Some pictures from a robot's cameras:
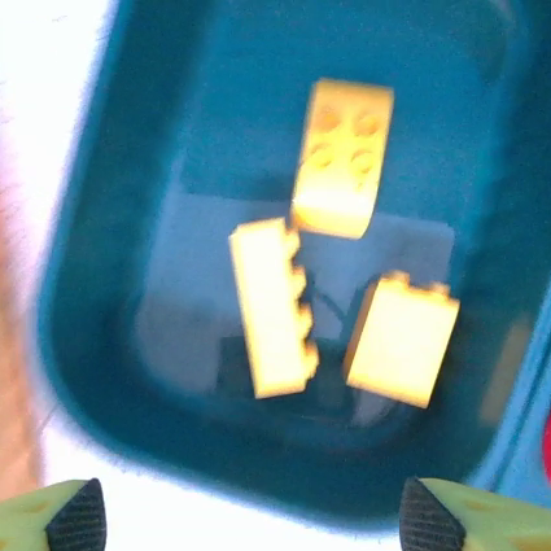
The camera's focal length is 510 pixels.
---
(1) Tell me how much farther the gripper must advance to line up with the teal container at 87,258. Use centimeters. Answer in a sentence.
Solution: The teal container at 87,258 is 11.2 cm ahead.
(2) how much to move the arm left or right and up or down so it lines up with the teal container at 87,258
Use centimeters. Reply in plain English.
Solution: 6.1 cm to the left and 0.7 cm up to line up with the teal container at 87,258.
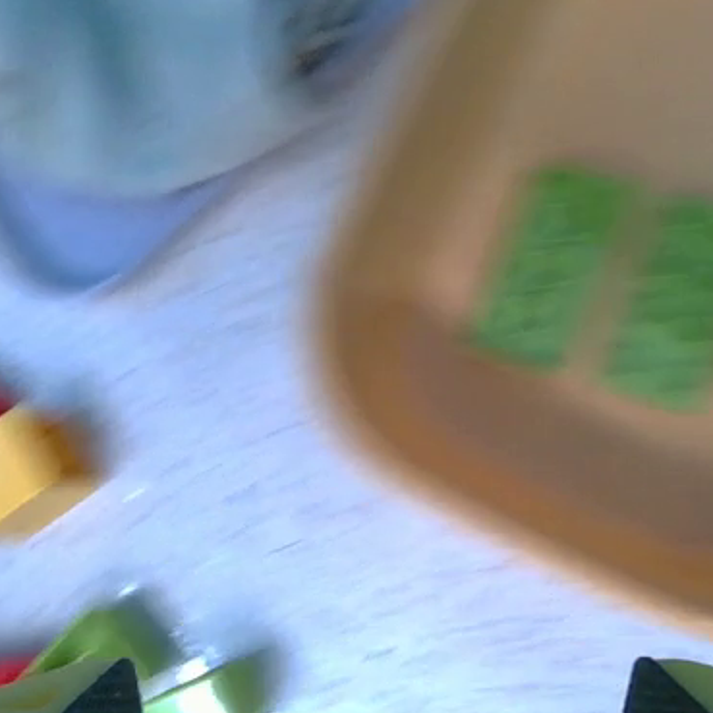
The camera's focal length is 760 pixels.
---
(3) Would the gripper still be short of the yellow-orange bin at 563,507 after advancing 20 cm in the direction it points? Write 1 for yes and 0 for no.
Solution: 0
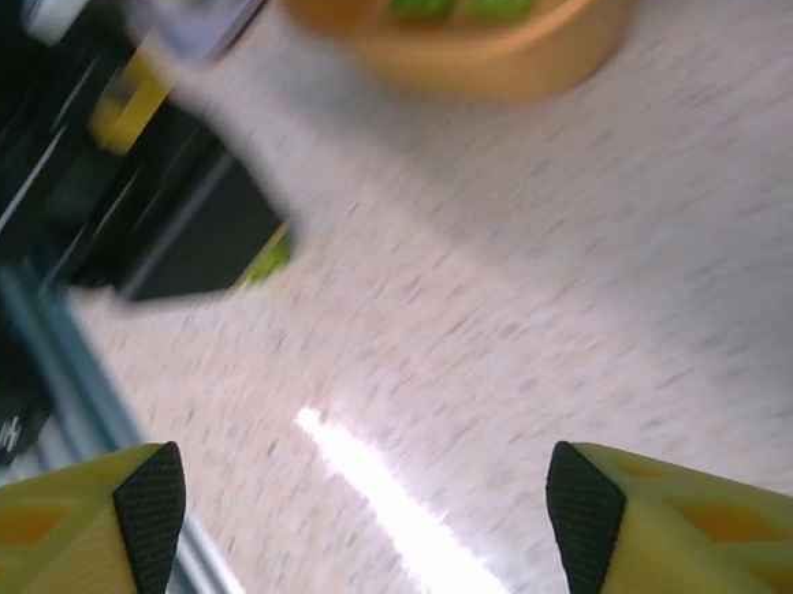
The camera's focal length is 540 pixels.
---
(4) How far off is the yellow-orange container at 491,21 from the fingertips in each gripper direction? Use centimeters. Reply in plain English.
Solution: Roughly 6.3 cm to the right, 6.7 cm up and 22.1 cm forward.
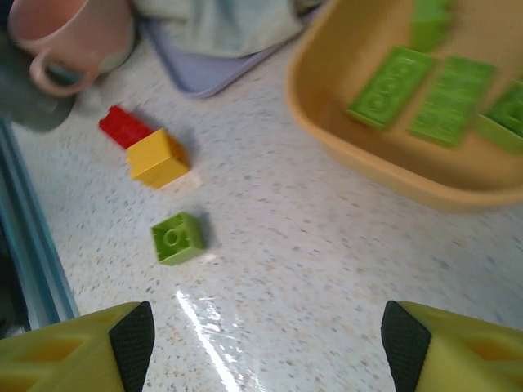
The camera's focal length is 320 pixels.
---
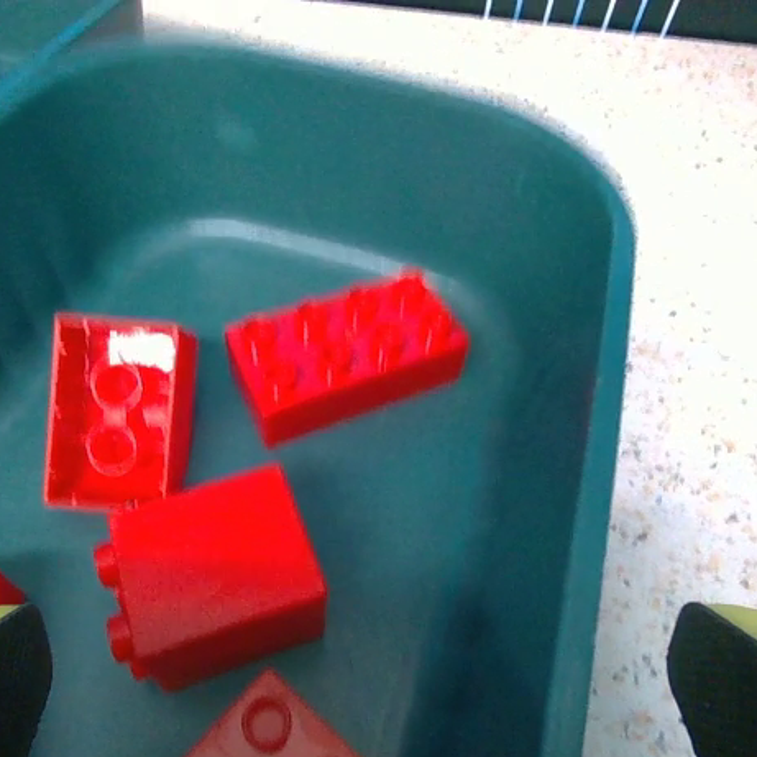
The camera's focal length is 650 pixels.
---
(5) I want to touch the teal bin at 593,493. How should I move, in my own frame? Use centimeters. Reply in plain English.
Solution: 4.2 cm to the right, 0.7 cm up and 2.6 cm forward in the gripper frame.
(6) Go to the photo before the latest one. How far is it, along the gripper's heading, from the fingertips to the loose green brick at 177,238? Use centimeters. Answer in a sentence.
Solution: That'd be 14.4 cm.
